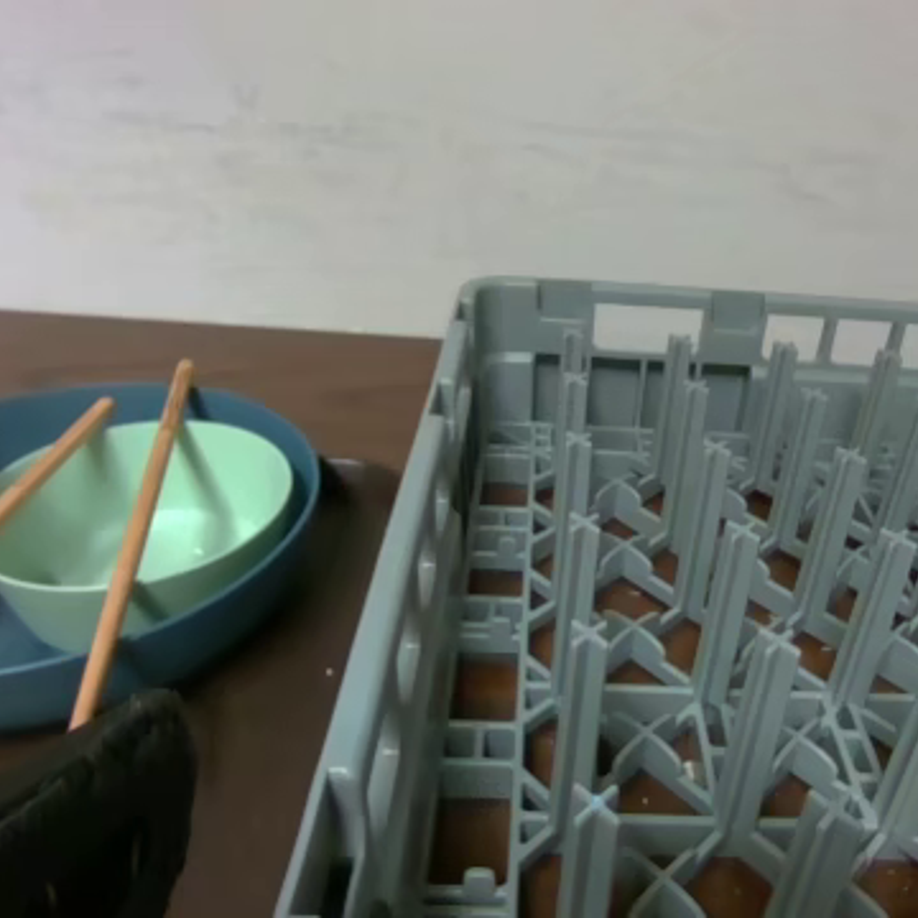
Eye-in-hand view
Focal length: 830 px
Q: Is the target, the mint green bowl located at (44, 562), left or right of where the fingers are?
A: Left, I think.
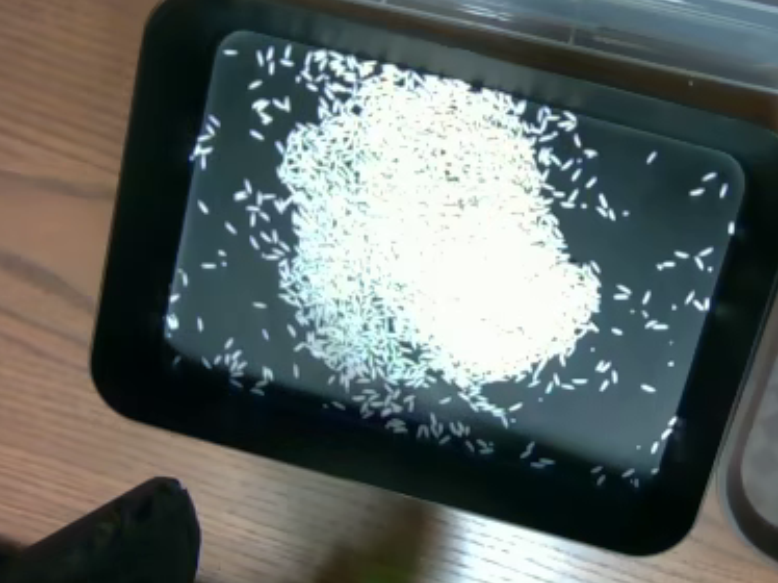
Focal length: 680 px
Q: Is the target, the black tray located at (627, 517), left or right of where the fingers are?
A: Right, I think.
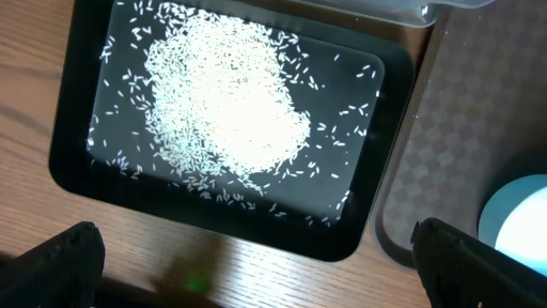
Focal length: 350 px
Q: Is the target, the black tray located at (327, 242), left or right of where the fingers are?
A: Right, I think.
